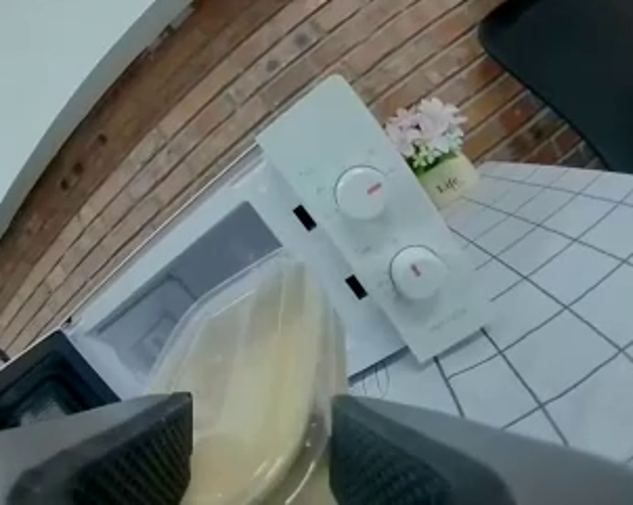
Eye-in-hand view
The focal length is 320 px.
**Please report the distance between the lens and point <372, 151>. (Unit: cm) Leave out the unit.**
22.5

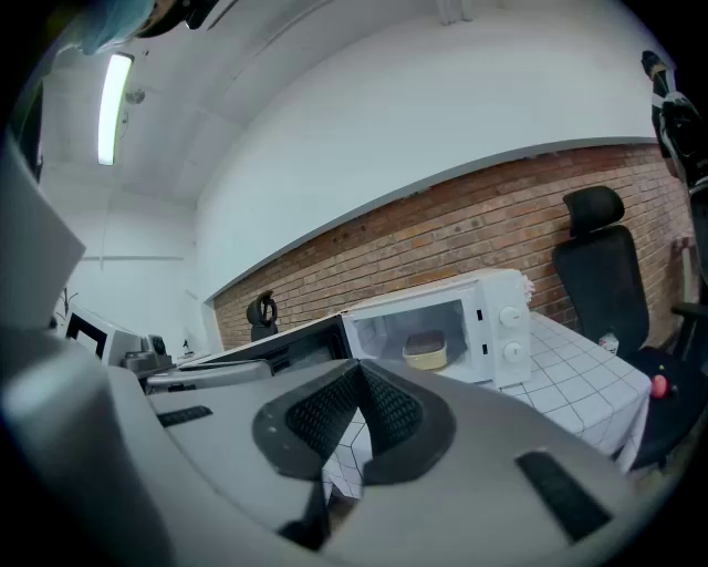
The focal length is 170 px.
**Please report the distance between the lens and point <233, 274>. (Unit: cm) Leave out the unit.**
136.0

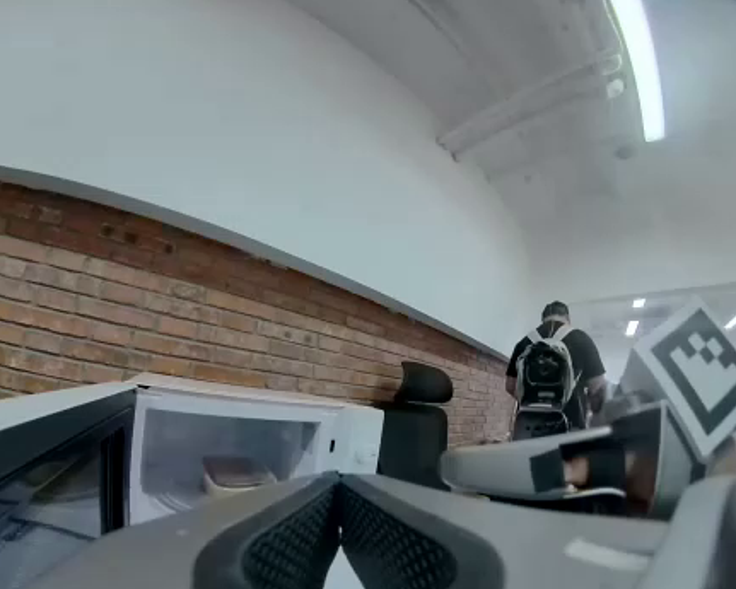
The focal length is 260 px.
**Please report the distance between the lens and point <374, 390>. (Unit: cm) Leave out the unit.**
108.7

